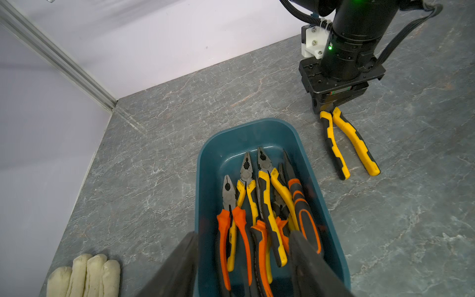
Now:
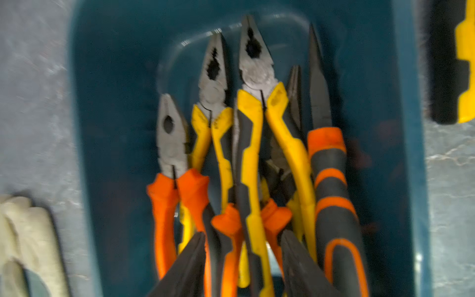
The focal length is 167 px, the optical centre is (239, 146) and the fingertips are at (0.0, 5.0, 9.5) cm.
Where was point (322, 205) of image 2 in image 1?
[296, 201]
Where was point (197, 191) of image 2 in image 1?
[241, 215]
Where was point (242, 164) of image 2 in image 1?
[263, 196]
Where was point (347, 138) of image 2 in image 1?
[303, 184]
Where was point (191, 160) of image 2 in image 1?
[237, 203]
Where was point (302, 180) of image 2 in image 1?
[289, 201]
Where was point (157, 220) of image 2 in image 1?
[221, 233]
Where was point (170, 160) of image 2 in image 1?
[228, 202]
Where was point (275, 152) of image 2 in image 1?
[277, 198]
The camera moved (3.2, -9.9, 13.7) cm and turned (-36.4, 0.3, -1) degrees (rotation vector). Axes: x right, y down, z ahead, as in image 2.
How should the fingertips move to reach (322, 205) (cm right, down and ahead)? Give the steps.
Same point in image 1: (296, 201)
Lens distortion: small
With the camera's turn undone = (296, 201) rotated by (36.4, -0.3, 1) degrees = (295, 92)
Parallax in y = 92 - 205 = -113 px
Pixels from centre = 92 - 146 = -54 px
Depth = (focal length * move down - pixels from centre * move ahead) / parallax = (167 * (-9.9) - (-54) * 13.7) / (-113) = (-1653.3 - (-739.8)) / (-113) = -913.5 / (-113) = 8.1 cm
Right of the camera ≈ 4.0 cm
Down from the camera ≈ 2.6 cm
From the fingertips = (right, down, depth) - fingertips = (4.0, 2.6, 8.1) - (0.0, 5.0, 9.5) = (4.0, -2.4, -1.4) cm
Between the fingers? no
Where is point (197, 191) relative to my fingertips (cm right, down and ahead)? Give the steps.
Same point in image 1: (241, 215)
Lens distortion: small
With the camera's turn undone = (241, 215) rotated by (36.4, -0.3, 1) degrees = (240, 105)
Parallax in y = 105 - 191 = -86 px
Pixels from centre = 105 - 146 = -41 px
Depth = (focal length * move down - pixels from centre * move ahead) / parallax = (167 * (-9.9) - (-41) * 13.7) / (-86) = (-1653.3 - (-561.7)) / (-86) = -1091.6 / (-86) = 12.7 cm
Right of the camera ≈ -3.2 cm
Down from the camera ≈ 3.2 cm
From the fingertips = (right, down, depth) - fingertips = (-3.2, 3.2, 12.7) - (0.0, 5.0, 9.5) = (-3.2, -1.8, 3.2) cm
Between the fingers? no
